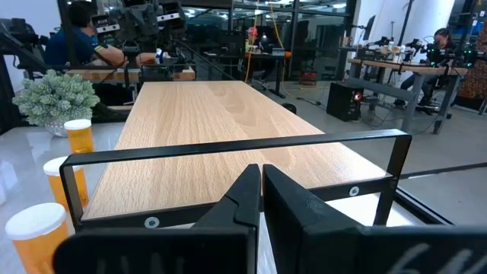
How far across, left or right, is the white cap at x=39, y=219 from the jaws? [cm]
20.4 to the left
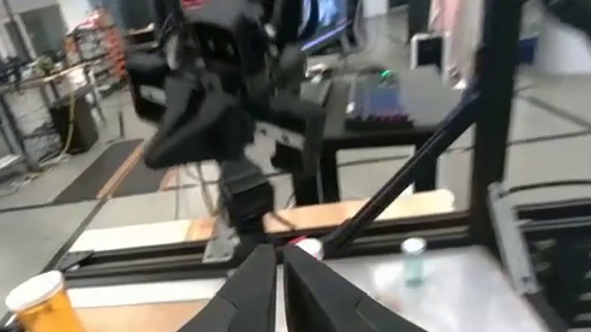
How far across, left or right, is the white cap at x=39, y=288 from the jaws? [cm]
18.6 to the left
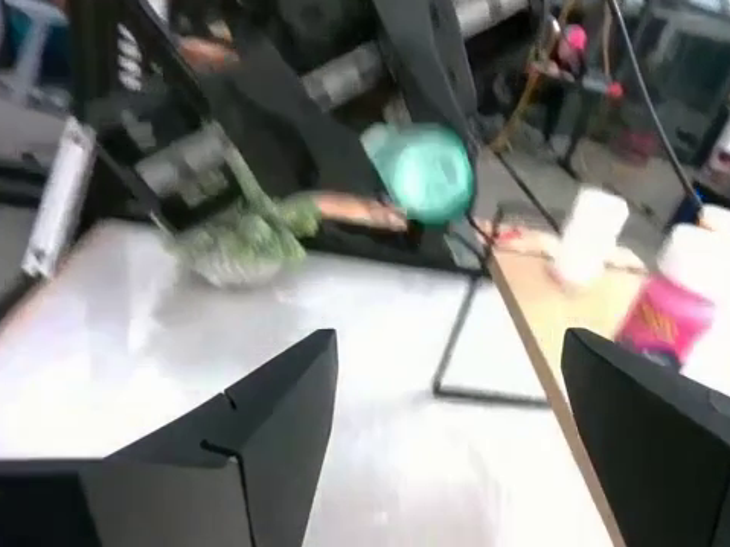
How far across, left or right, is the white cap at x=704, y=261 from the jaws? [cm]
12.1 to the right
